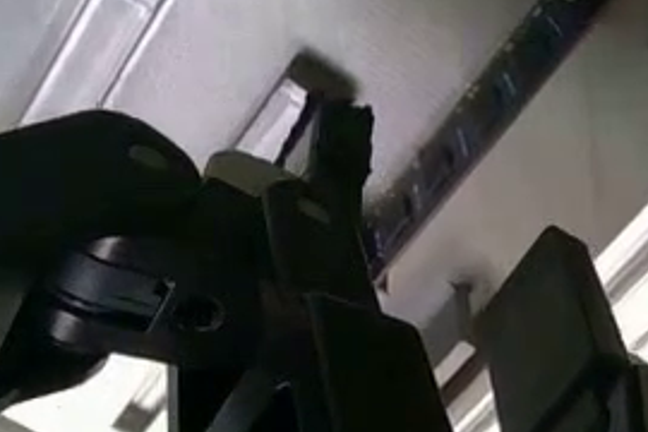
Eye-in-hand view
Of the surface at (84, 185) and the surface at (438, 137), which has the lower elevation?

Of the surface at (84, 185) and the surface at (438, 137), the surface at (438, 137) is lower.

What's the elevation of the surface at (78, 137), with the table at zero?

The surface at (78, 137) is 11.0 cm above the table.

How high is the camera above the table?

The lens's height over the table is 20.6 cm.

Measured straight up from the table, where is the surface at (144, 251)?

The surface at (144, 251) is 11.5 cm above the table.

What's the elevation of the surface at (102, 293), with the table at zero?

The surface at (102, 293) is 12.0 cm above the table.

